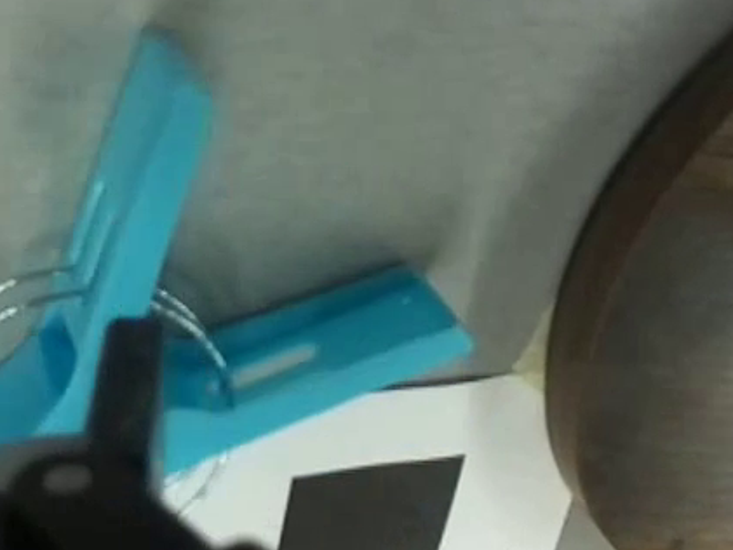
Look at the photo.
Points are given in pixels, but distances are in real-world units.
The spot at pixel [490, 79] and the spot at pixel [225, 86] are 49 millimetres apart.
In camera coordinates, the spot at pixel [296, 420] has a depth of 231 millimetres.
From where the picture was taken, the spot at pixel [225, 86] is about 206 millimetres away.
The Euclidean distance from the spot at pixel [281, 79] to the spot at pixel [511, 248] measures 65 millimetres.
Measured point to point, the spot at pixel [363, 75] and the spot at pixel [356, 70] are 2 millimetres apart.
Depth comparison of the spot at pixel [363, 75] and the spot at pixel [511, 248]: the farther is the spot at pixel [511, 248].
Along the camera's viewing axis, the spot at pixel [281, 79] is 209 millimetres out.
